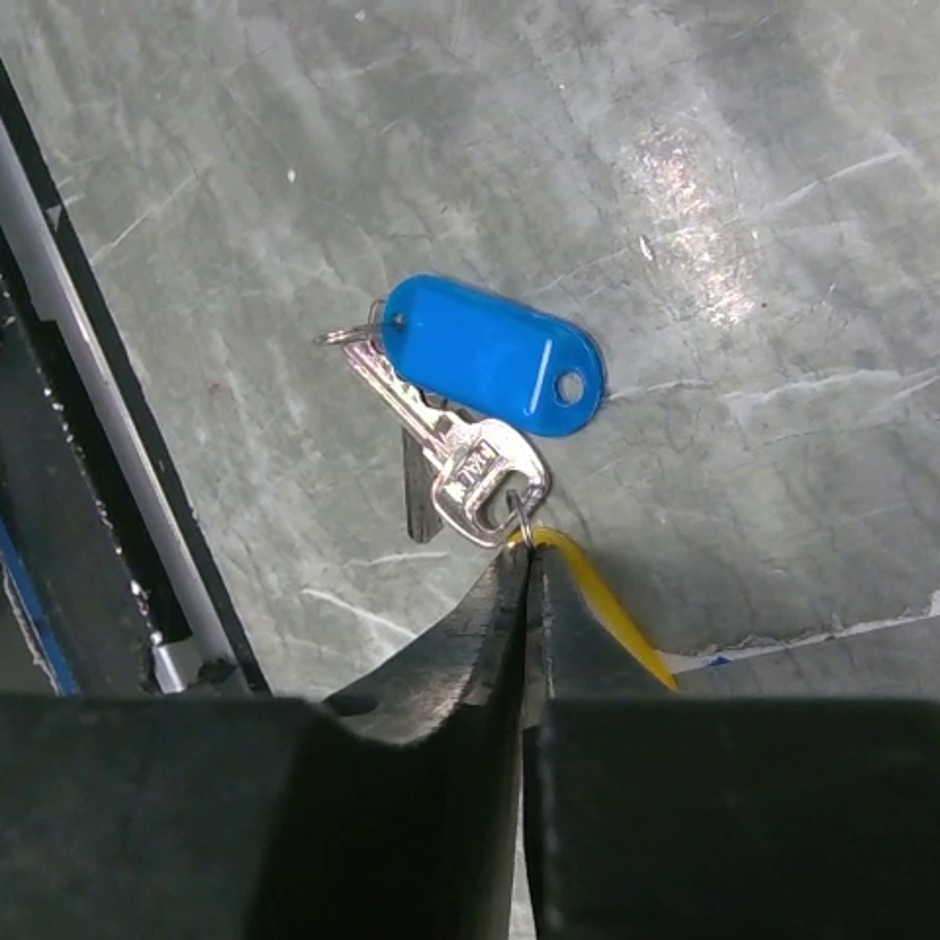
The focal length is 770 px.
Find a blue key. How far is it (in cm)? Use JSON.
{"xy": [506, 361], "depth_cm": 14.1}
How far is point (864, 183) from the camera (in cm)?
11.1
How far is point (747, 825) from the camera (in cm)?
3.1
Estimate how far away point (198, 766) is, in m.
0.032
